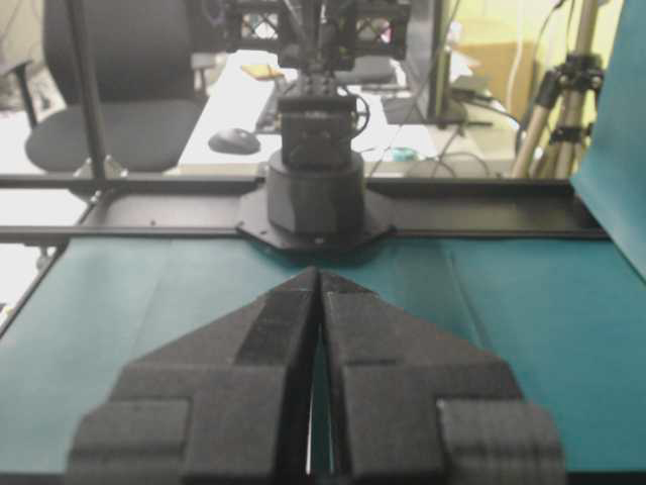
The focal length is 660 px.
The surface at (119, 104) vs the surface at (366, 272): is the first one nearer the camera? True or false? false
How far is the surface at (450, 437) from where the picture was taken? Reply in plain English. From where the picture was taken, the surface at (450, 437) is about 73 millimetres away.
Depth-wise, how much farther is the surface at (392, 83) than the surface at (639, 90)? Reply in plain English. The extra depth of the surface at (392, 83) over the surface at (639, 90) is 1091 millimetres.
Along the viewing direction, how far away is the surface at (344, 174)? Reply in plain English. The depth of the surface at (344, 174) is 719 millimetres.
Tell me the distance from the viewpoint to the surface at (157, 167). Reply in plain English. The surface at (157, 167) sits 1625 millimetres from the camera.
